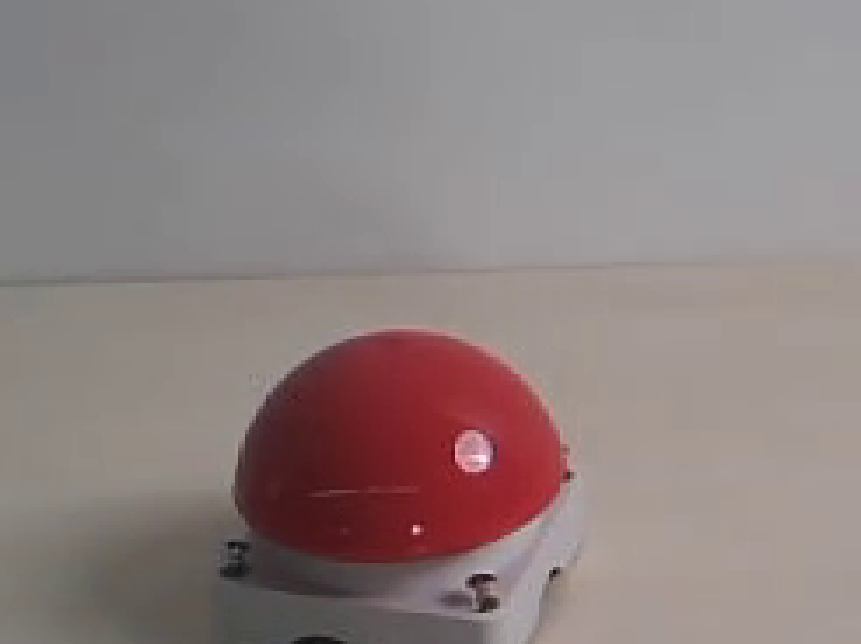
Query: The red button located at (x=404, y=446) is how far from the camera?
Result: That's 44.4 centimetres.
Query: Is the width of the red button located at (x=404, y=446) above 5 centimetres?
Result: Yes
